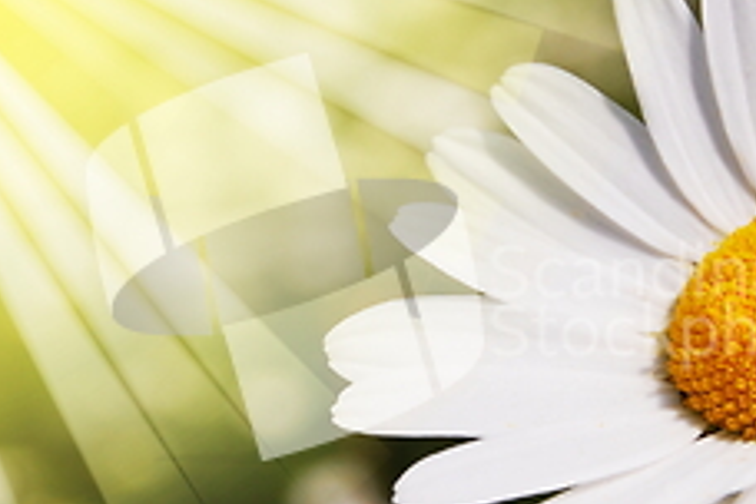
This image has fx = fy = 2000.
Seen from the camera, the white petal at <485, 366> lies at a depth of eleven centimetres.
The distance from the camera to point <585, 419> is ten centimetres.
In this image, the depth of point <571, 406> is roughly ten centimetres.
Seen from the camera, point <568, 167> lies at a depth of eleven centimetres.
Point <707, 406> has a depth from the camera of ten centimetres.
